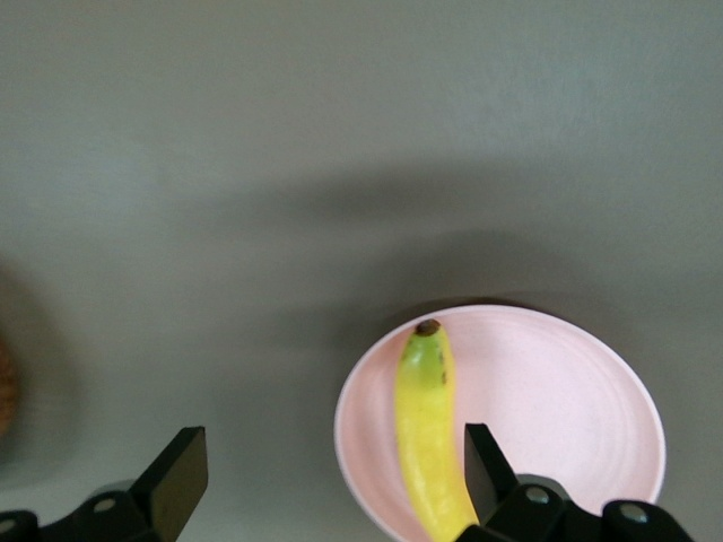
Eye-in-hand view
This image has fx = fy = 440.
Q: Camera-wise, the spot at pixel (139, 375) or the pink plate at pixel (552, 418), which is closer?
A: The pink plate at pixel (552, 418)
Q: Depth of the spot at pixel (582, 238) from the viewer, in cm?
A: 25 cm
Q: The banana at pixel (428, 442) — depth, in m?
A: 0.27 m
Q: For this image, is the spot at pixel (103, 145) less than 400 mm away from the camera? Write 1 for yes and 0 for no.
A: 1
